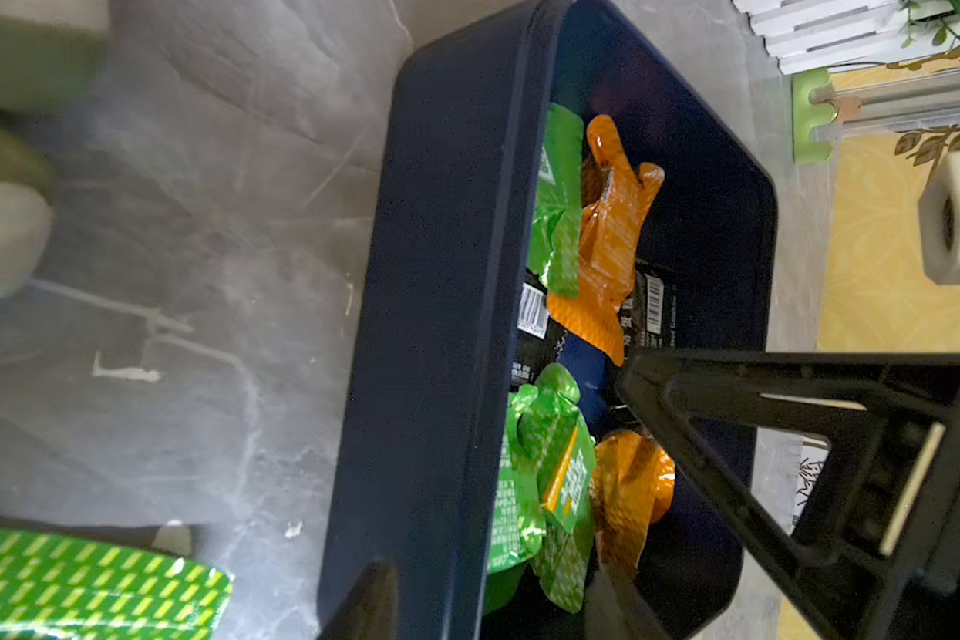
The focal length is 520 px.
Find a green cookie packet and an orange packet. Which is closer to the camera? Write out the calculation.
Green cookie packet: pixel (554, 436), depth ~ 19.2 cm
Orange packet: pixel (611, 217), depth ~ 21.8 cm
Compare the depths: 19.2 < 21.8
Closer: green cookie packet
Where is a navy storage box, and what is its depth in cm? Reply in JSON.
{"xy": [528, 56], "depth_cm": 12.4}
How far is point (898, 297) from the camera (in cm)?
57.8
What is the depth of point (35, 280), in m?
0.10
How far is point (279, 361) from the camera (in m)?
0.14
